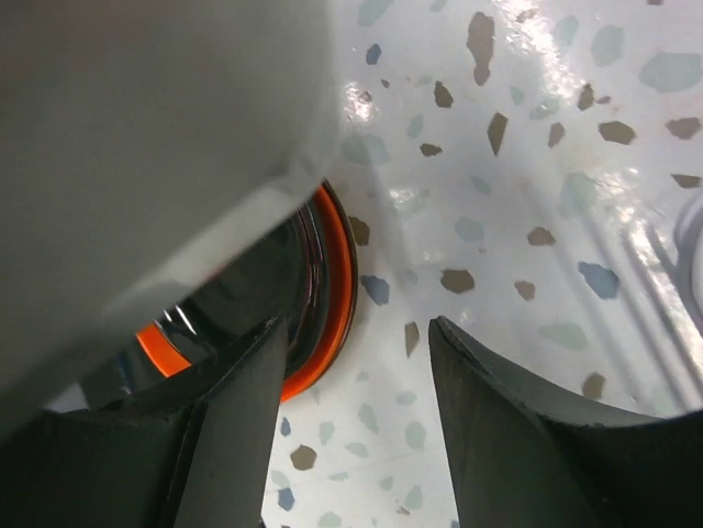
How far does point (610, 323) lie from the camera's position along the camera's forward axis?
18.4cm

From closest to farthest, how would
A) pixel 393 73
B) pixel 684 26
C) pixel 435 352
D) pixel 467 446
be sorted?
pixel 467 446 → pixel 435 352 → pixel 684 26 → pixel 393 73

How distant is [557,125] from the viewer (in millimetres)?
184

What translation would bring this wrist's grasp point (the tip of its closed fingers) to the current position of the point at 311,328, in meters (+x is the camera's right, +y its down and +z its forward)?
(-0.024, 0.011, 0.072)

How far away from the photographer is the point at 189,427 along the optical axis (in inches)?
2.57

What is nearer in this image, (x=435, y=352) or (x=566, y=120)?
(x=435, y=352)

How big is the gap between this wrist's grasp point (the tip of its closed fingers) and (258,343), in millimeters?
46

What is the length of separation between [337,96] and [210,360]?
166mm

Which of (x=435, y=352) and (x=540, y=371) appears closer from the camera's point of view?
(x=435, y=352)

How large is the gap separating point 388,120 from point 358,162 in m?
0.025

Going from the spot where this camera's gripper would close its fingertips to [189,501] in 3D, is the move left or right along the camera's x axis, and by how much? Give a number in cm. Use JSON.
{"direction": "left", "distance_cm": 2.6}

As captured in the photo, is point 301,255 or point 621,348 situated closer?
point 621,348

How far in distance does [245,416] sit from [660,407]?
0.576 ft

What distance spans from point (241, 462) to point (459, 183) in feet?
0.509

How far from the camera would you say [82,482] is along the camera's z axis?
1.82 inches

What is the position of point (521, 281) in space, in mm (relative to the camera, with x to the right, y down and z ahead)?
(73, 5, 196)

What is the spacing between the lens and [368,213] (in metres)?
0.222

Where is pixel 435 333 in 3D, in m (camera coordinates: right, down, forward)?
(0.024, 0.020, 0.137)

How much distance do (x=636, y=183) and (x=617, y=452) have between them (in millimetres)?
164

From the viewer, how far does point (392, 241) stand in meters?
0.218

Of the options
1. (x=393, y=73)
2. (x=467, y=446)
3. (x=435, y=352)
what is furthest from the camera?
(x=393, y=73)

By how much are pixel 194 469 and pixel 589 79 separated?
0.197 m

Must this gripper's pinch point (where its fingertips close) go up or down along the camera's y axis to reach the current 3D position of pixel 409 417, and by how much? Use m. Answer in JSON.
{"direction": "down", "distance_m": 0.059}

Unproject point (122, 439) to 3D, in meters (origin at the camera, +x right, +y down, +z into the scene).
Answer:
(-0.027, 0.019, 0.048)

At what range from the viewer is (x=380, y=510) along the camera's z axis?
0.238 meters

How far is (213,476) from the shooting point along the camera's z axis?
7.6cm

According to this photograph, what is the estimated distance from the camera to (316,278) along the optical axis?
0.218 meters
